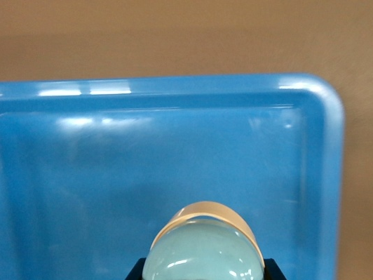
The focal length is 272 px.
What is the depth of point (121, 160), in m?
0.25
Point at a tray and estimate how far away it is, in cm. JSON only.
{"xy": [318, 140], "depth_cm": 22.3}
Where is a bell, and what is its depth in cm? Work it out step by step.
Pixel: (202, 257)
Opposite edges: (143, 268), (263, 268)
Span in the image = 263 - 143 = 120 px
True span ≈ 5.6 cm
Distance = focal length × true span / span in the image = 272 × 5.6 / 120 = 12.7 cm
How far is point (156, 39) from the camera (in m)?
0.23
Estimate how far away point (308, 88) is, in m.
0.20
